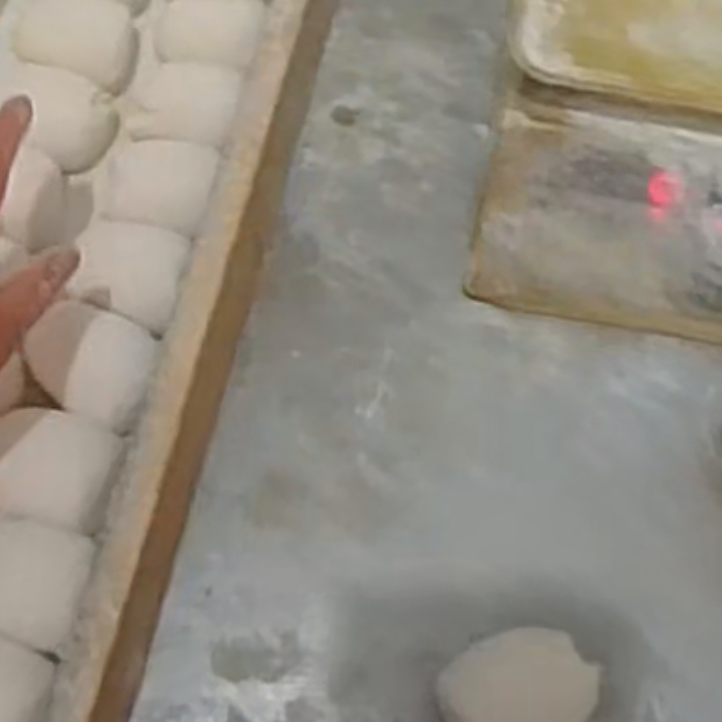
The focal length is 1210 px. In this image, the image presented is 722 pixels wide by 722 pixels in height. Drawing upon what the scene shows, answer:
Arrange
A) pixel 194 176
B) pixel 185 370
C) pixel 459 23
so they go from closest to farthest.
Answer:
pixel 185 370 < pixel 194 176 < pixel 459 23

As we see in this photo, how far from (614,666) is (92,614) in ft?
0.767

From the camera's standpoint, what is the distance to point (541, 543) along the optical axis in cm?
57.7

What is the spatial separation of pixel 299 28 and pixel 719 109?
210 mm

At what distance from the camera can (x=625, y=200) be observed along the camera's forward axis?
1.926ft

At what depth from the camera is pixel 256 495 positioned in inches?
22.91

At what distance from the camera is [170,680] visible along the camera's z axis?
1.793 feet

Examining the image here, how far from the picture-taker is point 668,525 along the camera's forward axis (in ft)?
1.901

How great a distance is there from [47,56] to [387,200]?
0.637 ft

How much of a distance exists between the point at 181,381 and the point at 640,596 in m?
0.233

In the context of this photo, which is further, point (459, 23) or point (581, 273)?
point (459, 23)

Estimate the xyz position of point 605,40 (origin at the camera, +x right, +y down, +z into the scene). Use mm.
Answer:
(118, -154, 570)

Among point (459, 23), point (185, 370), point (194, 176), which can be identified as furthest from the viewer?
point (459, 23)

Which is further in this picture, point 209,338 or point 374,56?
point 374,56

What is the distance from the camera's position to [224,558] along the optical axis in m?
0.567

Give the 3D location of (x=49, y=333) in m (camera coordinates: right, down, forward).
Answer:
(-0.146, -0.013, 0.576)

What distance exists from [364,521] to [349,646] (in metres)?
0.058

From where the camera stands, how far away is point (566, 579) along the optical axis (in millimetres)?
572

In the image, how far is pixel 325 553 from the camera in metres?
0.571

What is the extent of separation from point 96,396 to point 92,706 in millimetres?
140

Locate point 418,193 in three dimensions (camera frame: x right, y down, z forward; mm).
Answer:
(31, -91, 653)

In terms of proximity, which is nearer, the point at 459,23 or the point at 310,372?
the point at 310,372

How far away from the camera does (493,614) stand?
0.564 m
